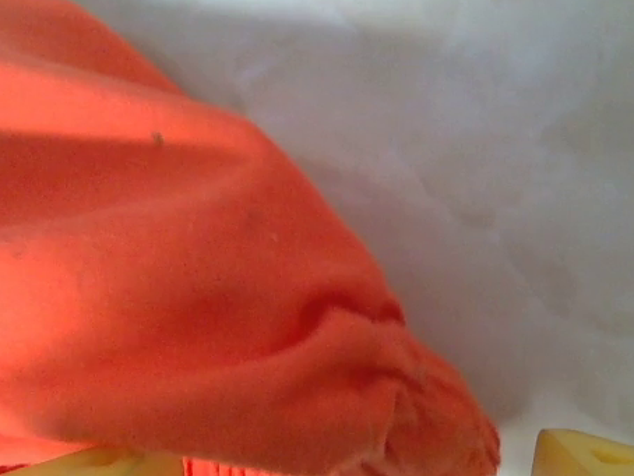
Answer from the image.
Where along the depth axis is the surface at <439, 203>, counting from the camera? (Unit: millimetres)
Looks like 117mm.
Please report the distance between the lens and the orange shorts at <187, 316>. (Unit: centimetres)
The camera is 8.3cm from the orange shorts at <187, 316>.
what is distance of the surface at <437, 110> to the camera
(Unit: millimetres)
119mm.
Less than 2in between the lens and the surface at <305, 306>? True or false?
false
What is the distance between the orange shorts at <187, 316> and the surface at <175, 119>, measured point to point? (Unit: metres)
About 0.036m.
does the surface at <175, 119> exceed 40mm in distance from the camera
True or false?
true
